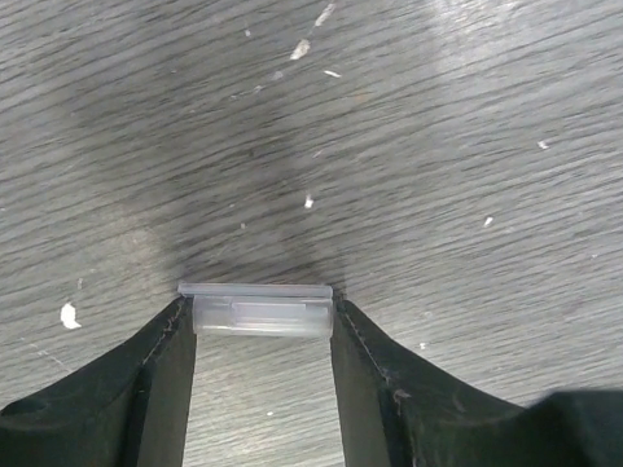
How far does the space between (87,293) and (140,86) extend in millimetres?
63

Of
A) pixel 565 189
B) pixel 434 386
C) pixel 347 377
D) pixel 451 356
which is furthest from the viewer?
pixel 451 356

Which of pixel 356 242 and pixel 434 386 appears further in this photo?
pixel 356 242

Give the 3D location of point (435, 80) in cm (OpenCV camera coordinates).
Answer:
(2.9, -3.6, 12.5)

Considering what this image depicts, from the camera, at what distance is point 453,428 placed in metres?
0.051

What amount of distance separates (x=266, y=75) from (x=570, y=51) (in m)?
0.071

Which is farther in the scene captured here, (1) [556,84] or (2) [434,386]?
(1) [556,84]

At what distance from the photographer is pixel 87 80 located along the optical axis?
0.117 meters

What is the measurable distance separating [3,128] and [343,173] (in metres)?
0.086

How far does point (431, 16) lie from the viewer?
118mm

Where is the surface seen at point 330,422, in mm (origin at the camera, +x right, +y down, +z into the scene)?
(7, 65, 173)

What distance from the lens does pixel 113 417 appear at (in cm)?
7.0

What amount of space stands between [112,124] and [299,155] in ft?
0.155

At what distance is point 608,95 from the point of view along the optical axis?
130 mm

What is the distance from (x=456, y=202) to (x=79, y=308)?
112 mm

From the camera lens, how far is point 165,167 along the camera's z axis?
0.128 metres

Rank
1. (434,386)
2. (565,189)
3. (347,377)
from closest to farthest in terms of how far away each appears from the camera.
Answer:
(434,386)
(347,377)
(565,189)

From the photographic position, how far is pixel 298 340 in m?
0.157

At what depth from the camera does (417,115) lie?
0.128 m

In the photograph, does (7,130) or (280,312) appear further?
(280,312)

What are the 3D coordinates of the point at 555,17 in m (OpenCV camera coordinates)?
(0.055, -0.049, 0.121)

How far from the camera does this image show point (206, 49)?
117 mm

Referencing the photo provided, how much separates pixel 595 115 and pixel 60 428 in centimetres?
13.5
